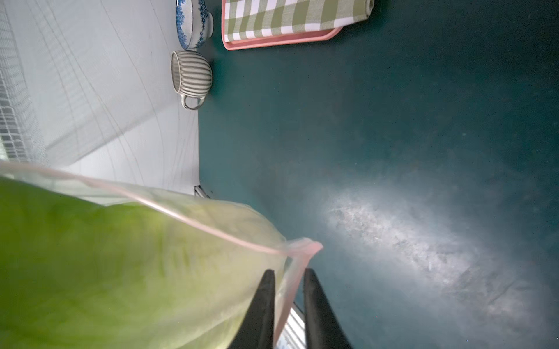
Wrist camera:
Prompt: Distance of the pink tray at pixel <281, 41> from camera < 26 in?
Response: Yep.

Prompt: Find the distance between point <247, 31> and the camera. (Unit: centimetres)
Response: 34.7 cm.

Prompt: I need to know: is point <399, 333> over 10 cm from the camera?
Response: Yep.

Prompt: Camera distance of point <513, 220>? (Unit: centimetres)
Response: 15.3 cm.

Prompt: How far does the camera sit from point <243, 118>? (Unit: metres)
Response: 0.425 m.

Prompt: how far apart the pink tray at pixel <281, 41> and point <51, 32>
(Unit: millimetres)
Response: 502 mm.

